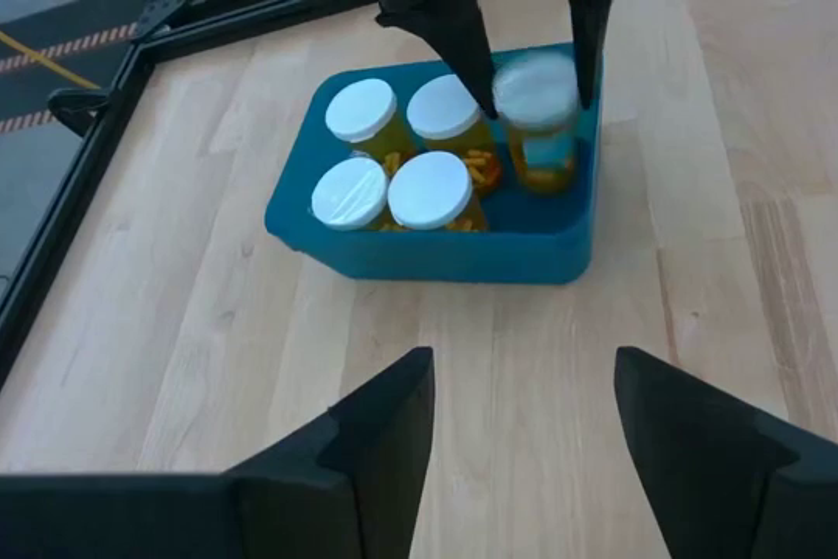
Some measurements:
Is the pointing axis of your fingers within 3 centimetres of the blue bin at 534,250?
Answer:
Yep.
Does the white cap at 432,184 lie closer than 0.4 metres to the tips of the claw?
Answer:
Yep.
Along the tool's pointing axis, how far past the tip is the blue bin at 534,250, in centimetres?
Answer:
13.6
